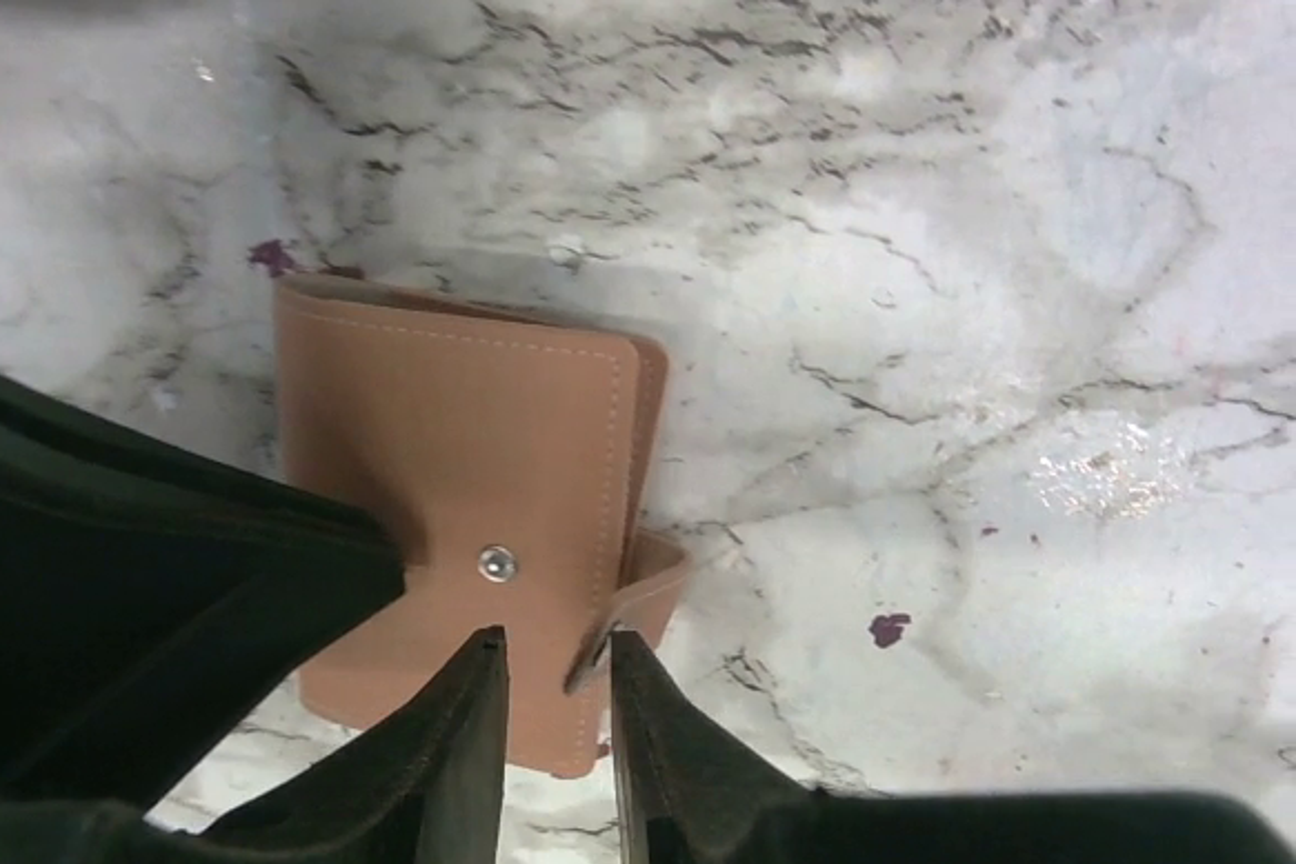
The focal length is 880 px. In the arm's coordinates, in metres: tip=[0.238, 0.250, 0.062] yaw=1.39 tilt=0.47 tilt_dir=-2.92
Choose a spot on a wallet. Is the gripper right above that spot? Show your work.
Wallet: at (487, 432)
Where the gripper would land: (592, 571)
Offset right in the image ~ -0.019 m
Offset up in the image ~ 0.029 m
Image right, in the arm's axes = (cos(yaw), sin(yaw)) = (cos(1.39), sin(1.39)) = (0.180, 0.984)
Image up, in the arm's axes = (-sin(yaw), cos(yaw)) = (-0.984, 0.180)
Move = offset right * image right + offset up * image up = -0.019 * (0.180, 0.984) + 0.029 * (-0.984, 0.180) = (-0.032, -0.013) m
Goal = tip + move = (0.238, 0.250) + (-0.032, -0.013) = (0.206, 0.237) m
Length of the move = sqrt((-0.032)**2 + (-0.013)**2) = 0.035 m
Lined up (within 0.02 m)? 0.035 >= 0.02, so no
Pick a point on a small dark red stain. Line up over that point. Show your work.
Small dark red stain: at (888, 627)
Where the gripper would land: (592, 571)
Offset right in the image ~ 0.062 m
Offset up in the image ~ -0.019 m
Image right, in the arm's axes = (cos(yaw), sin(yaw)) = (cos(1.39), sin(1.39)) = (0.180, 0.984)
Image up, in the arm's axes = (-sin(yaw), cos(yaw)) = (-0.984, 0.180)
Move = offset right * image right + offset up * image up = 0.062 * (0.180, 0.984) + (-0.019) * (-0.984, 0.180) = (0.030, 0.058) m
Goal = tip + move = (0.238, 0.250) + (0.030, 0.058) = (0.268, 0.308) m
Length of the move = sqrt(0.030**2 + 0.058**2) = 0.065 m
Lined up already (within 0.02 m)? 0.065 >= 0.02, so no
